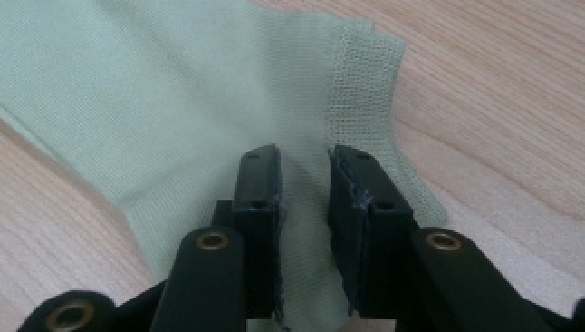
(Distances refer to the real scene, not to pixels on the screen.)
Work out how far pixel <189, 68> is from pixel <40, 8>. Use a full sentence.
As the crow flies, pixel <189, 68> to pixel <40, 8> is 5.8 centimetres.

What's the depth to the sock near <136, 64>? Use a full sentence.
The sock near <136, 64> lies at roughly 11.3 centimetres from the camera.

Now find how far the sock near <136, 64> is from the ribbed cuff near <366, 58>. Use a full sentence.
The actual distance between the ribbed cuff near <366, 58> and the sock near <136, 64> is close to 6.6 centimetres.

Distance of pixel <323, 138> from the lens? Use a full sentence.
Along the camera's viewing axis, pixel <323, 138> is 10.0 centimetres out.

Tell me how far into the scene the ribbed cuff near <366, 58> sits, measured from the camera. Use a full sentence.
The estimated depth of the ribbed cuff near <366, 58> from the camera is 10.0 centimetres.

